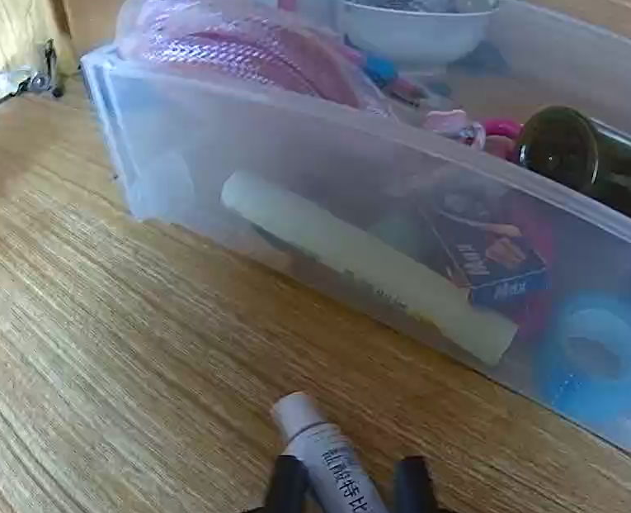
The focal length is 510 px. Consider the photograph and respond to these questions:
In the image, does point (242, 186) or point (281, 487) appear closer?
point (281, 487)

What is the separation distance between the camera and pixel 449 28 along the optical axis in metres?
0.24

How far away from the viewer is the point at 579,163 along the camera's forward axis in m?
0.16

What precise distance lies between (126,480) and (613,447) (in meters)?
0.15

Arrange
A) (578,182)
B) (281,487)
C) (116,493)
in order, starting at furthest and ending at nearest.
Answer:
(578,182) > (116,493) > (281,487)

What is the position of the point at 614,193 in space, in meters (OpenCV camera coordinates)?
(0.107, -0.027, 0.162)

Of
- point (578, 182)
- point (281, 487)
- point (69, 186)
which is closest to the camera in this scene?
point (281, 487)

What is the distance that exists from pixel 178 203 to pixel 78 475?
10.5 centimetres

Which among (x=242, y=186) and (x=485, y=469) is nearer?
(x=485, y=469)

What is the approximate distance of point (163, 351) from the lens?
0.16m

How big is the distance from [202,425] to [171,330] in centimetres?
4.0

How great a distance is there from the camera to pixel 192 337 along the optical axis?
166 mm

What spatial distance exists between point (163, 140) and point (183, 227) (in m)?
0.05

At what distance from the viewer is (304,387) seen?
150 millimetres

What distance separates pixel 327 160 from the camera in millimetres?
130

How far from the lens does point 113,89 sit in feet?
0.53

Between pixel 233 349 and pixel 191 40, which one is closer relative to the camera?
pixel 191 40

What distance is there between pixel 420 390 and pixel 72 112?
28.6 cm

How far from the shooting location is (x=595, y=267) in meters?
0.10

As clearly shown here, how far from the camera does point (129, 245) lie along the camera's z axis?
0.20 m

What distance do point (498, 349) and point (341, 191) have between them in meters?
0.06

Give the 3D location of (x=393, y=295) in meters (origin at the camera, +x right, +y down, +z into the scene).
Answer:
(0.023, 0.011, 0.152)

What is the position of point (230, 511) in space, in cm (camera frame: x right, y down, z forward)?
(-2.3, 6.6, 12.2)
